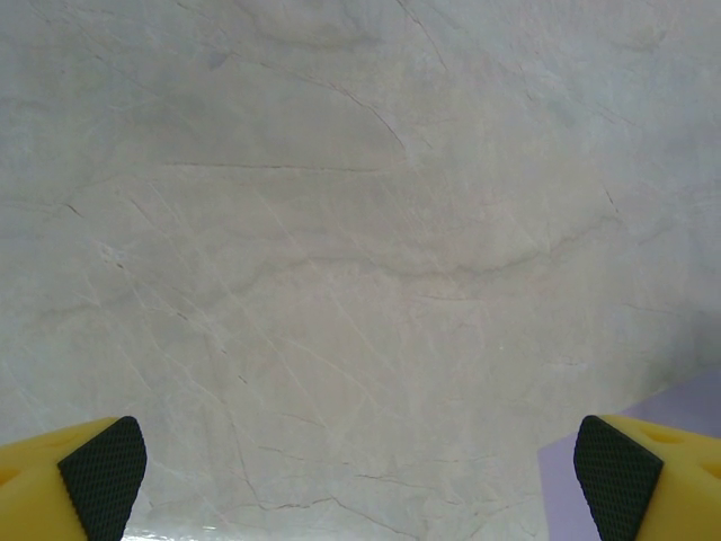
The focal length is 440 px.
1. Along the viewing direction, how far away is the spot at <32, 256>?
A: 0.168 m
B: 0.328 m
A
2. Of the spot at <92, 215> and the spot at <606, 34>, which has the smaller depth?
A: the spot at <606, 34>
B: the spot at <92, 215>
B
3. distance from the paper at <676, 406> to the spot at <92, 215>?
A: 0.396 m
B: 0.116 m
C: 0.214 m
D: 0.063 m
A
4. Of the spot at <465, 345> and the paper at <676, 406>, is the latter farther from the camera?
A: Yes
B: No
A
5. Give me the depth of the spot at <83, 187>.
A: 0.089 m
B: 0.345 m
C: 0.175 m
C
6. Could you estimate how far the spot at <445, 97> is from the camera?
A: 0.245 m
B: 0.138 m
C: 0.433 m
A
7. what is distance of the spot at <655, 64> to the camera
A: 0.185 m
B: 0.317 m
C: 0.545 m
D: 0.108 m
B
